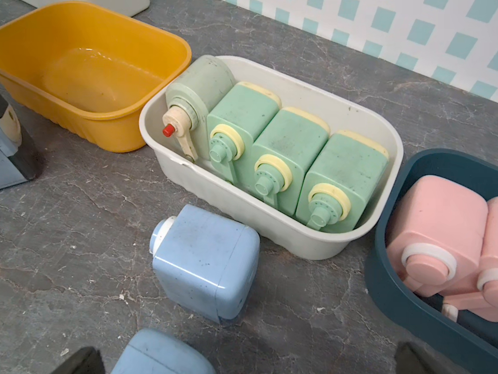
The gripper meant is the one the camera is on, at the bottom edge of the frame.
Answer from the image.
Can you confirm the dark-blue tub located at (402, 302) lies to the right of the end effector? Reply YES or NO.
YES.
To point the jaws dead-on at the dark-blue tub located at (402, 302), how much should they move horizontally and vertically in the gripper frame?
Right by 0.113 m, down by 0.072 m.
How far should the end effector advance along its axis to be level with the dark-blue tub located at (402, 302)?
Approximately 0.102 m.
